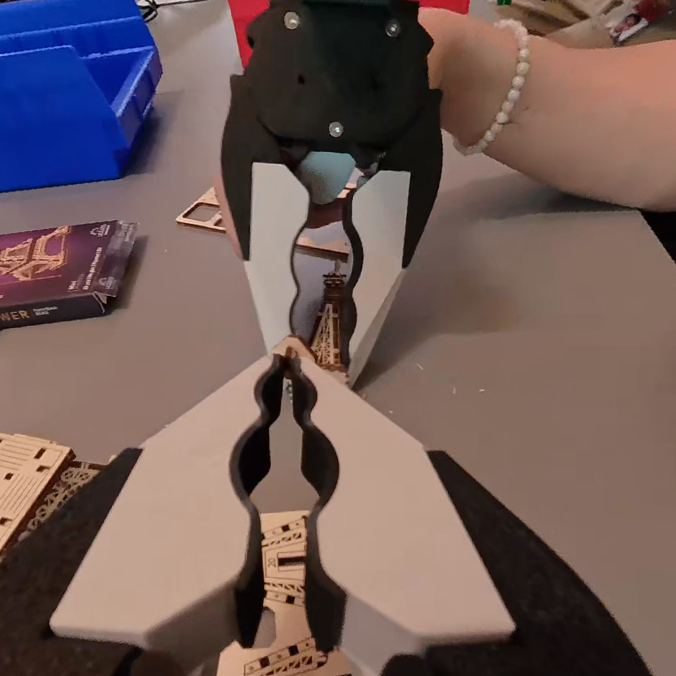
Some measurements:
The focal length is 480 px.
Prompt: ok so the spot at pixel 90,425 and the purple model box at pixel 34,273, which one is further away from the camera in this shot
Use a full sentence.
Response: In this photo, of the spot at pixel 90,425 and the purple model box at pixel 34,273, the more distant one is the purple model box at pixel 34,273.

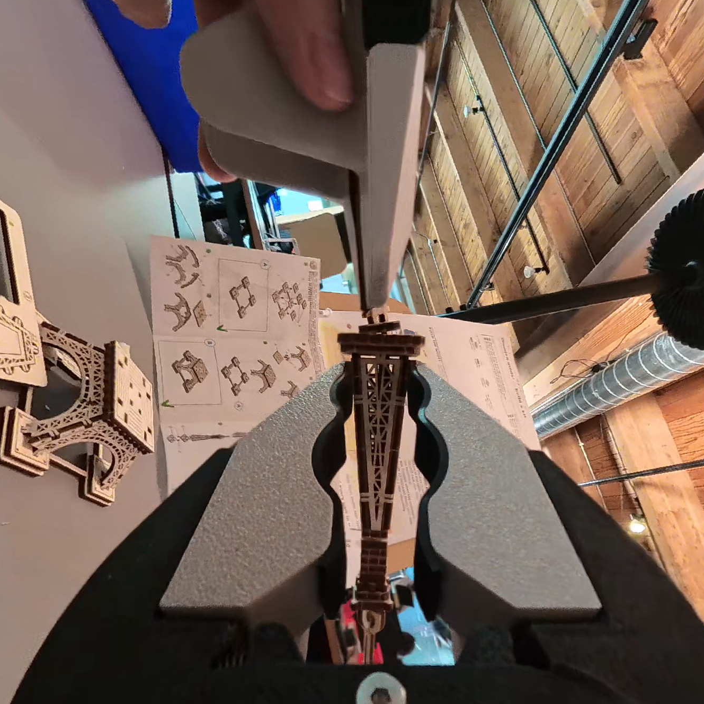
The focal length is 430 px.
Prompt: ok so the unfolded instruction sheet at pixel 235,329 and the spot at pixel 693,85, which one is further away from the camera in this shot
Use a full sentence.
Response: In this photo, of the unfolded instruction sheet at pixel 235,329 and the spot at pixel 693,85, the more distant one is the spot at pixel 693,85.

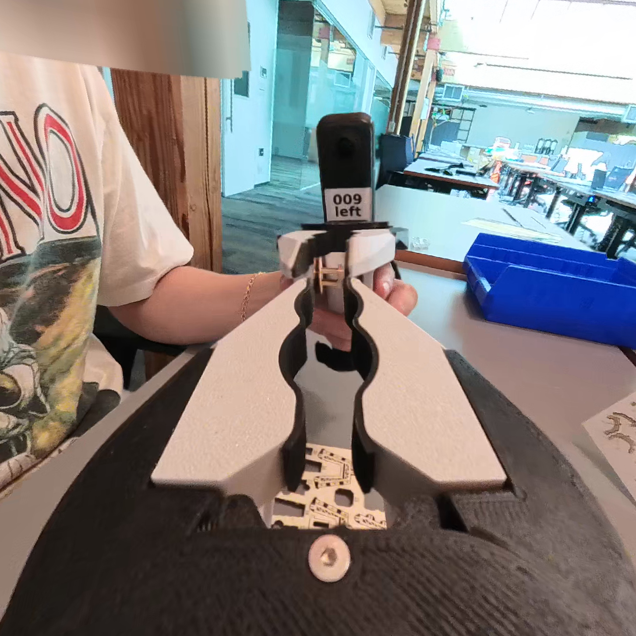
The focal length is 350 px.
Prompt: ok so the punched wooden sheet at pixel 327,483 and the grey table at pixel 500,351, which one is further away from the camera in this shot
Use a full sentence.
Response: In this photo, of the punched wooden sheet at pixel 327,483 and the grey table at pixel 500,351, the more distant one is the grey table.

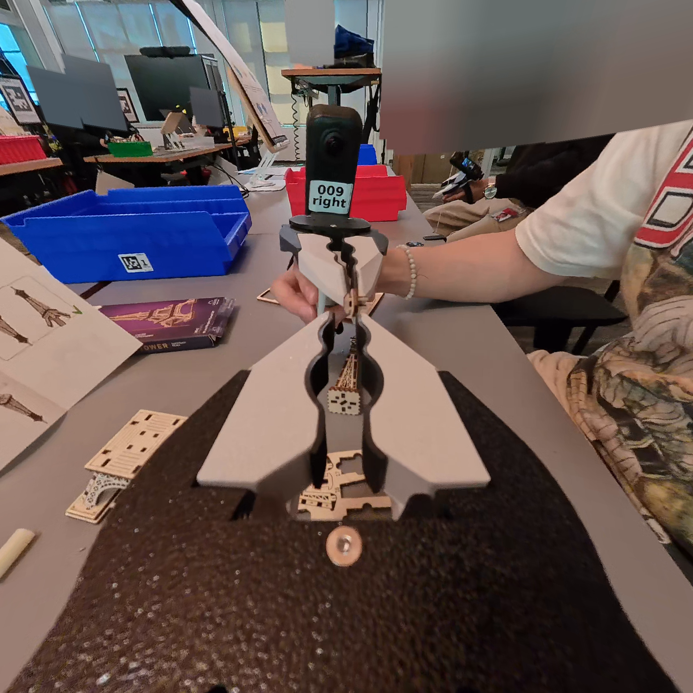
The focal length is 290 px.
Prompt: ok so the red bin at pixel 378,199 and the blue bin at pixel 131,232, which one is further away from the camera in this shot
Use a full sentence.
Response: In this photo, of the red bin at pixel 378,199 and the blue bin at pixel 131,232, the more distant one is the red bin.

